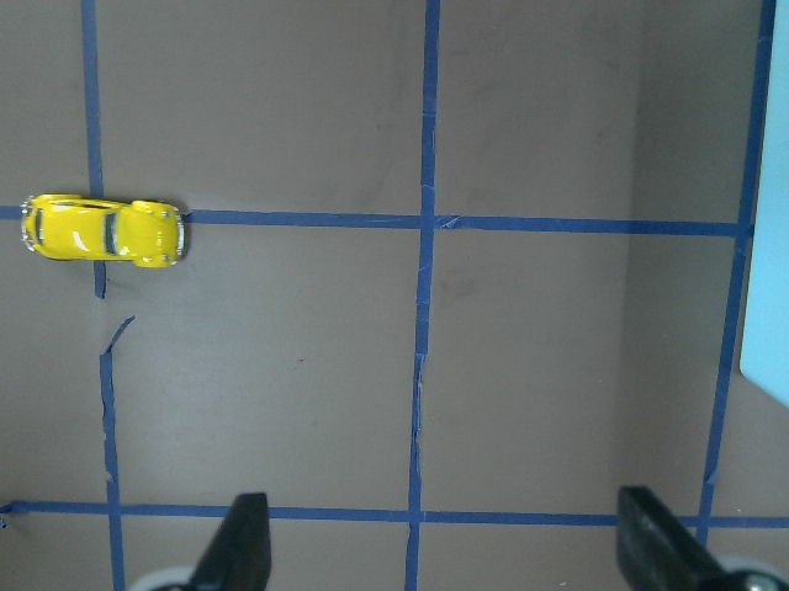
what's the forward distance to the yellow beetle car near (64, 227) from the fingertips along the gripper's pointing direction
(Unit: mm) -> around 250 mm
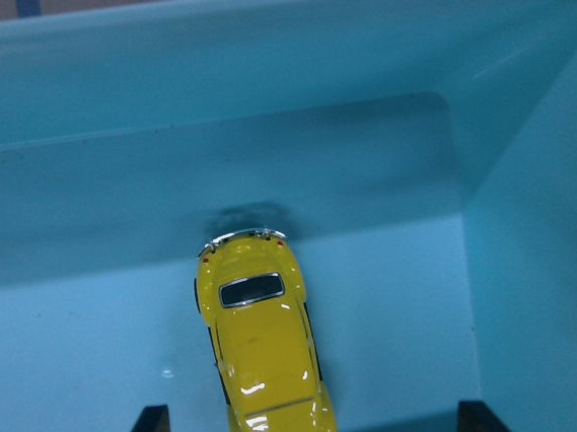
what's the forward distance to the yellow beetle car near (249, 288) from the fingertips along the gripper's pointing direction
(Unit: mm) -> around 36 mm
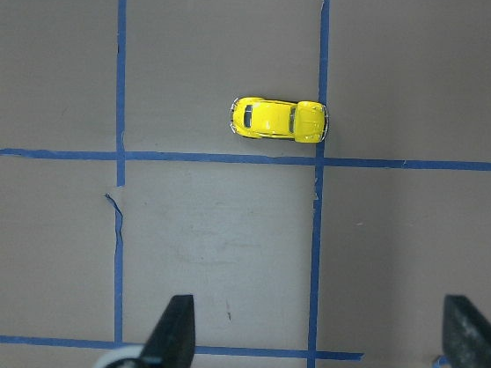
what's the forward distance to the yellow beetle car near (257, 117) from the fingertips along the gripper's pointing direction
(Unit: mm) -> around 297 mm
